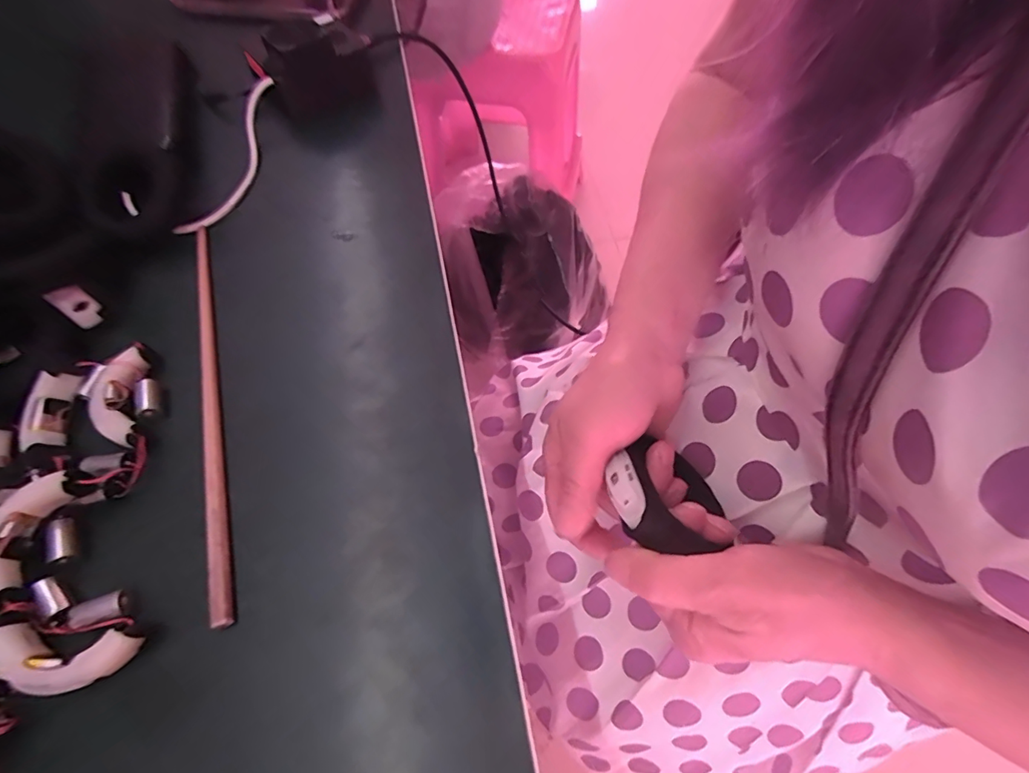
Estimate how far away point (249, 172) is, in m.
0.32
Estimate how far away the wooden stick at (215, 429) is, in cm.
25.5
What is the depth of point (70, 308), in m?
0.27
